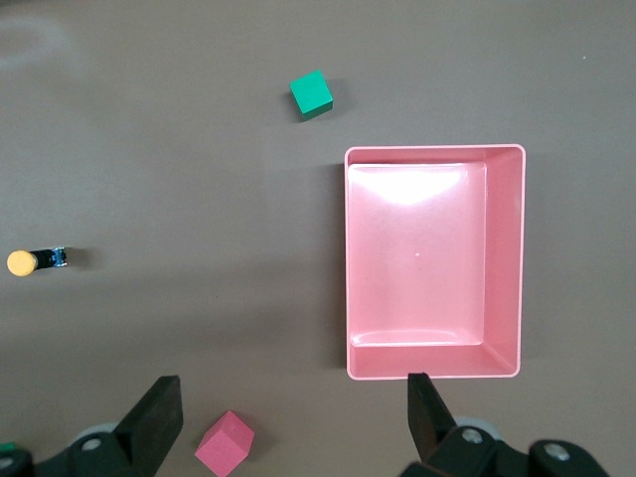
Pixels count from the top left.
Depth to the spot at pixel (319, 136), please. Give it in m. 0.603 m
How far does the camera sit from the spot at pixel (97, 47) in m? 0.595 m
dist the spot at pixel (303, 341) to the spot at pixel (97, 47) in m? 0.569 m
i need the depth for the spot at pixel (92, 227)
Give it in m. 0.622 m
